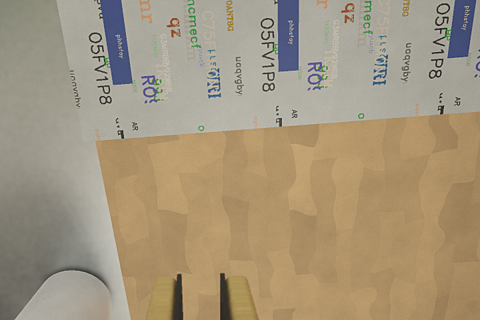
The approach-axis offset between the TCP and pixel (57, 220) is 23 cm.
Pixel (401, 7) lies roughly 27 cm from the fingertips.
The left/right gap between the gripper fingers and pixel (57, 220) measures 11 cm left.
